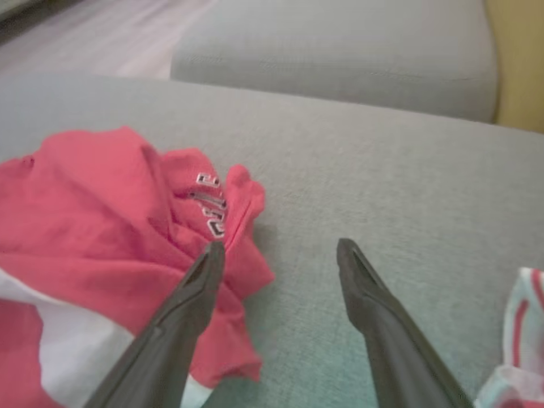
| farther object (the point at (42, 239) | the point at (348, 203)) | The point at (348, 203). |
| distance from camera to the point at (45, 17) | 194.4 centimetres. |
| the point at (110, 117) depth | 30.6 centimetres. |
